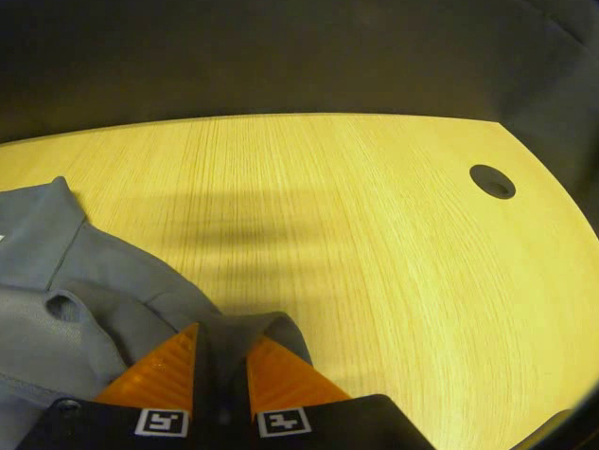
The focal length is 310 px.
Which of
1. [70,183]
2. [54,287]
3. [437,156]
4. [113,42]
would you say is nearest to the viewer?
[54,287]

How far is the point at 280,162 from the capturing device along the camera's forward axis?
0.840 feet

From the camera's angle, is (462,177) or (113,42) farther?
(462,177)

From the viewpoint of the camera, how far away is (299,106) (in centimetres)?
30.6

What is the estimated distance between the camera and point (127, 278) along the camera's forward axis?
15.4 centimetres

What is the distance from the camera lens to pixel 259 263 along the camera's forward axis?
192 mm

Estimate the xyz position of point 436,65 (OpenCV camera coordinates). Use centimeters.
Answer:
(16.7, -18.4, 26.9)

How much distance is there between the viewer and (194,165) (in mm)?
247

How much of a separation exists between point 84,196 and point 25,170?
0.387 feet

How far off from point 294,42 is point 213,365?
0.277 metres

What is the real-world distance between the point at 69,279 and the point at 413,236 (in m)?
0.235

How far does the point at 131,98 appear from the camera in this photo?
250mm

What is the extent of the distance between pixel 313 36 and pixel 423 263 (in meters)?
0.228

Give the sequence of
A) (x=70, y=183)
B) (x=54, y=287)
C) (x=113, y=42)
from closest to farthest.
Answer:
1. (x=54, y=287)
2. (x=113, y=42)
3. (x=70, y=183)

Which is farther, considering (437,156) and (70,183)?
(437,156)

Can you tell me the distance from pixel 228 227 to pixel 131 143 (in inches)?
6.41

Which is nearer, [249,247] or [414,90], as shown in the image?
[249,247]

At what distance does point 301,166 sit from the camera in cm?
25.3

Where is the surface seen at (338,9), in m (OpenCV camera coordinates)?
(0.051, -0.203, 0.200)

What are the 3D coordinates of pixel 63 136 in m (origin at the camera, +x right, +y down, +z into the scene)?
(-0.275, -0.118, 0.267)

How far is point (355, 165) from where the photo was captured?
259mm

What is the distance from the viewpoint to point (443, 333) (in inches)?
6.57

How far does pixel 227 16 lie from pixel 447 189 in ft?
0.816
